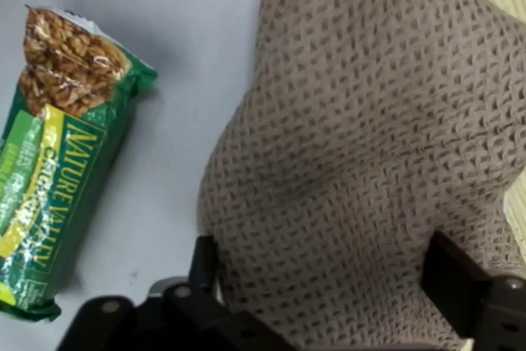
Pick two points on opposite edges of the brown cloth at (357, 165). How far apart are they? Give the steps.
Real size ≈ 10.4 cm
Opposite edges: (221, 137), (503, 196)
Apparent size = √((503 − 221)² + (196 − 137)²) = 288 px
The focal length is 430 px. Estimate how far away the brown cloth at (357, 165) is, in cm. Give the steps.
Distance = focal length × real size / apparent size = 430 × 10.4 / 288 = 15.5 cm
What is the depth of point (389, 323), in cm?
15.8
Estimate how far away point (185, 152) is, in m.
0.193
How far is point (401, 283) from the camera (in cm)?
15.7
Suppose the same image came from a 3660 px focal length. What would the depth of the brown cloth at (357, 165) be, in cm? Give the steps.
Distance = focal length × real size / apparent size = 3660 × 10.4 / 288 = 132.2 cm
